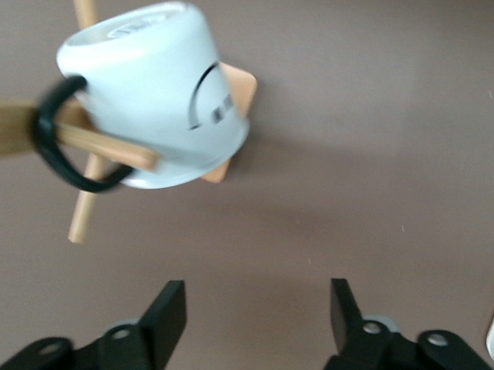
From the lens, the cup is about 18 cm away.
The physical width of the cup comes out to 11 cm.
